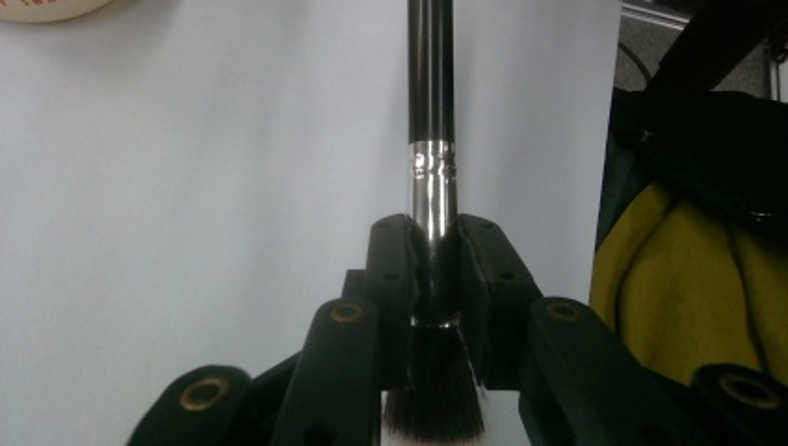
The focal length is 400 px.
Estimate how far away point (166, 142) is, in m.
0.188
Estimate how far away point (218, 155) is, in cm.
18.9
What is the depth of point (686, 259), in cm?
24.4
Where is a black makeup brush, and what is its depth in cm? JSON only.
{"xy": [433, 411], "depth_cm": 8.0}
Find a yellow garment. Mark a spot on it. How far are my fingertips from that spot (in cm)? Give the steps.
Where the fingertips would meet: pixel (428, 250), depth ≈ 11.4 cm
Yellow garment: pixel (690, 283), depth ≈ 23.7 cm
Forward = object depth - fingertip depth = 23.7 - 11.4 = 12.3 cm
Right of the fingertips ≈ 16.6 cm
Down from the fingertips ≈ 2.8 cm
Total distance = sqrt(forward^2 + right^2 + down^2) = sqrt(12.3^2 + 16.6^2 + 2.8^2) = 20.8 cm
